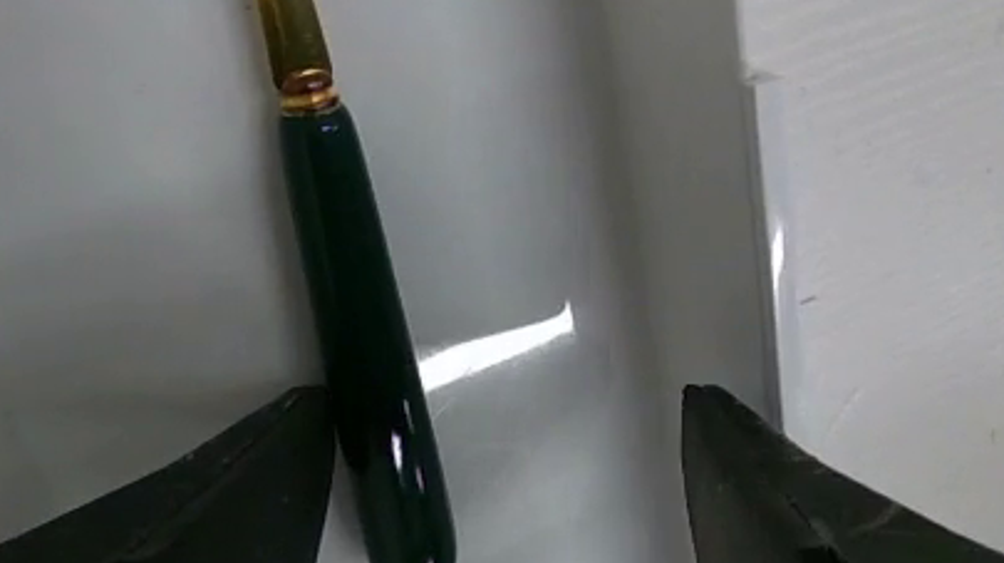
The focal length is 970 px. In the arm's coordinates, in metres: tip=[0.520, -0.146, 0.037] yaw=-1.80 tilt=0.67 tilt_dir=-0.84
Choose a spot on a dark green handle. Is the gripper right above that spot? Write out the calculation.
Dark green handle: at (373, 378)
Spot straight below the gripper: (467, 370)
Offset right in the image ≈ -0.019 m
Offset up in the image ≈ 0.007 m
Image right, in the arm's axes = (cos(yaw), sin(yaw)) = (cos(-1.80), sin(-1.80)) = (-0.227, -0.974)
Image up, in the arm's axes = (-sin(yaw), cos(yaw)) = (0.974, -0.227)
Move = offset right * image right + offset up * image up = -0.019 * (-0.227, -0.974) + 0.007 * (0.974, -0.227) = (0.011, 0.017) m
Target = tip + move = (0.520, -0.146) + (0.011, 0.017) = (0.531, -0.129) m
Length of the move = sqrt(0.011^2 + 0.017^2) = 0.02025 m
Lined up (within 0.02 m)? 0.02025 >= 0.02, so no
